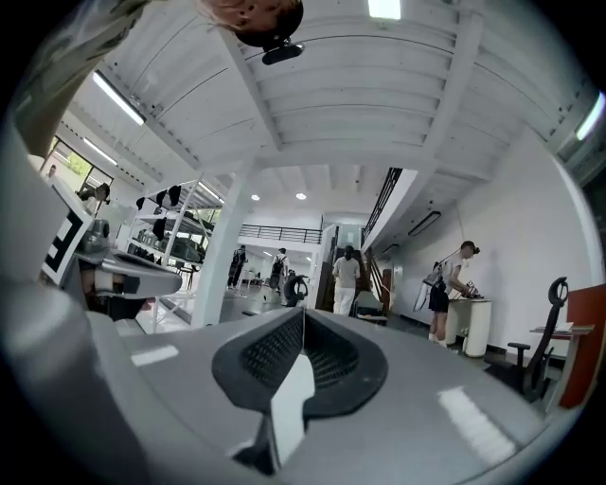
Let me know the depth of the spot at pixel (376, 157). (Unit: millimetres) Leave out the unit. 1523
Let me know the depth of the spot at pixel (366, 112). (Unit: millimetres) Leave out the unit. 1203
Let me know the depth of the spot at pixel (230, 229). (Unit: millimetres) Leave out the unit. 1564
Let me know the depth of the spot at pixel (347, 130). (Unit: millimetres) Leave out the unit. 1484
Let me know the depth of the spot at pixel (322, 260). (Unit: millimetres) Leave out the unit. 3097
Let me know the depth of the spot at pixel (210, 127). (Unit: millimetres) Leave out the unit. 1569
